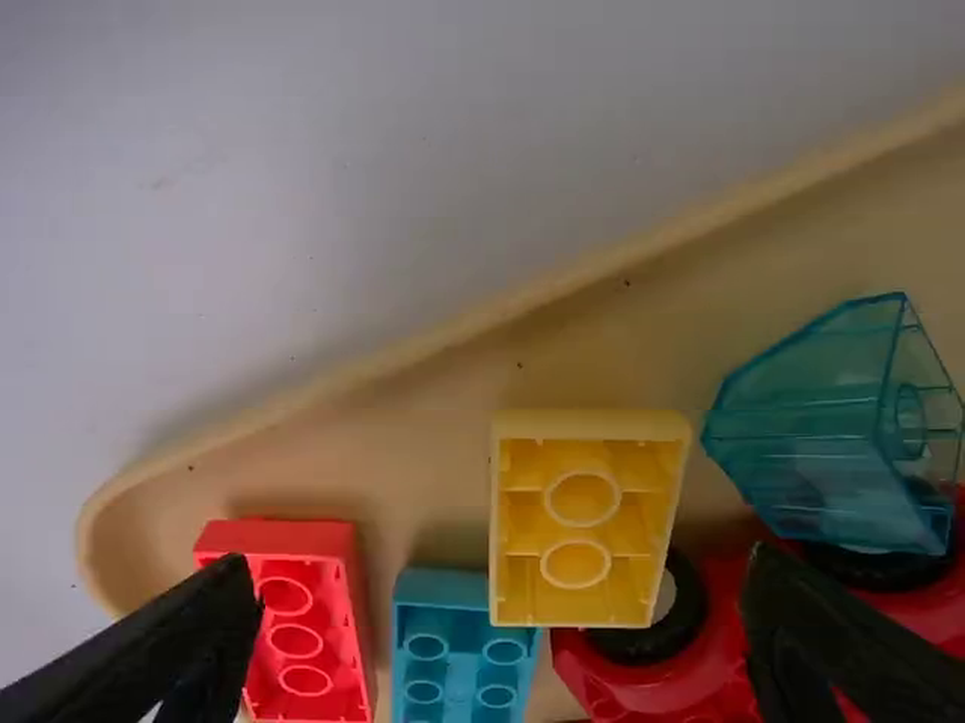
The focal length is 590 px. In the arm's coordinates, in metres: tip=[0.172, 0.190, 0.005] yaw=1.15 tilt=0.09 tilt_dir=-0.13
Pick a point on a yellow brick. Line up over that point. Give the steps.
Yellow brick: pixel (588, 520)
Where the gripper would land: (496, 525)
Offset right in the picture ≈ 0.016 m
Offset up in the picture ≈ 0.001 m
Picture right, in the arm's axes = (cos(yaw), sin(yaw)) = (cos(1.15), sin(1.15)) = (0.408, 0.913)
Picture up, in the arm's axes = (-sin(yaw), cos(yaw)) = (-0.913, 0.408)
Move = offset right · picture right + offset up · picture up = 0.016 · (0.408, 0.913) + 0.001 · (-0.913, 0.408) = (0.006, 0.015) m
New position = tip + move = (0.172, 0.190) + (0.006, 0.015) = (0.178, 0.205) m
Length of the move = √(0.006² + 0.015²) = 0.016 m
Lined up already (within 0.02 m)? 0.016 < 0.02, so yes
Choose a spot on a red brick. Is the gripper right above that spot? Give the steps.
Red brick: pixel (303, 618)
Where the gripper would land: (496, 525)
Offset right in the picture ≈ -0.045 m
Offset up in the picture ≈ -0.042 m
Picture right, in the arm's axes = (cos(yaw), sin(yaw)) = (cos(1.15), sin(1.15)) = (0.408, 0.913)
Picture up, in the arm's axes = (-sin(yaw), cos(yaw)) = (-0.913, 0.408)
Move = offset right · picture right + offset up · picture up = -0.045 · (0.408, 0.913) + (-0.042) · (-0.913, 0.408) = (0.020, -0.058) m
New position = tip + move = (0.172, 0.190) + (0.020, -0.058) = (0.192, 0.132) m
Length of the move = √(0.020² + (-0.058)²) = 0.061 m
Lined up (within 0.02 m)? 0.061 ≥ 0.02, so no
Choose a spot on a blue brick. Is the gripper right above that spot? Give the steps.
Blue brick: pixel (460, 649)
Where the gripper would land: (496, 525)
Offset right in the picture ≈ -0.008 m
Offset up in the picture ≈ -0.041 m
Picture right, in the arm's axes = (cos(yaw), sin(yaw)) = (cos(1.15), sin(1.15)) = (0.408, 0.913)
Picture up, in the arm's axes = (-sin(yaw), cos(yaw)) = (-0.913, 0.408)
Move = offset right · picture right + offset up · picture up = -0.008 · (0.408, 0.913) + (-0.041) · (-0.913, 0.408) = (0.034, -0.024) m
New position = tip + move = (0.172, 0.190) + (0.034, -0.024) = (0.206, 0.166) m
Length of the move = √(0.034² + (-0.024)²) = 0.042 m
Lined up (within 0.02 m)? 0.042 ≥ 0.02, so no
